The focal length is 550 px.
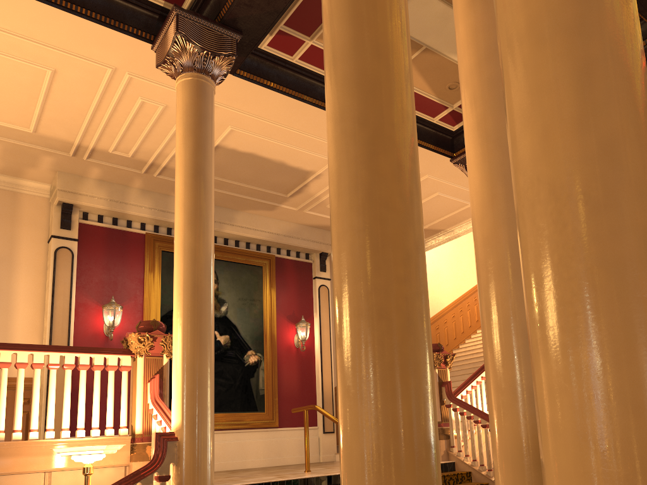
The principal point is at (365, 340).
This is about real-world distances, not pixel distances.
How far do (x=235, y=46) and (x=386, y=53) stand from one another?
4.00 meters

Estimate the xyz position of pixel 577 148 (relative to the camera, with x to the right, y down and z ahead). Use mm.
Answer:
(475, -438, 1256)

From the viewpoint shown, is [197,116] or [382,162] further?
[197,116]

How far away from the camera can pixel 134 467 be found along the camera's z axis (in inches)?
212

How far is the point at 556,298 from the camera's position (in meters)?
1.25

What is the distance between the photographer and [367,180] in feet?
6.32

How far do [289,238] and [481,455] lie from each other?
5910 millimetres

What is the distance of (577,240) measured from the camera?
1227 millimetres

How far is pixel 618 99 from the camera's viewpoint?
4.13 ft

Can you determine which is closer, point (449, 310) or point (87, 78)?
point (87, 78)

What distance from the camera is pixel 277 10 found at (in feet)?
16.8

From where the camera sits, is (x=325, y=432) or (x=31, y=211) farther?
(x=325, y=432)

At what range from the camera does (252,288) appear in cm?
1070

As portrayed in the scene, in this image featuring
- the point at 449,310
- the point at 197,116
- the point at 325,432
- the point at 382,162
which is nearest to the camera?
the point at 382,162

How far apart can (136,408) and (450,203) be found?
23.7ft

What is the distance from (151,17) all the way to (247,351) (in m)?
6.04

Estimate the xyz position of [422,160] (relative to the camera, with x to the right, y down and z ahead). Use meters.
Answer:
(0.86, -2.92, 8.91)

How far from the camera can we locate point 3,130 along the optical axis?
7.40 meters

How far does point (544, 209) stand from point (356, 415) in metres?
0.88

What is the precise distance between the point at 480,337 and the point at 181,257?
34.5 ft

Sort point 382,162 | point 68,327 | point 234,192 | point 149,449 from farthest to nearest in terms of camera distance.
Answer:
point 234,192 > point 68,327 > point 149,449 > point 382,162

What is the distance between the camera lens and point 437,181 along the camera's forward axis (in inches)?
382

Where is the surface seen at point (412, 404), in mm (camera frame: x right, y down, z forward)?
(155, 211, 1804)
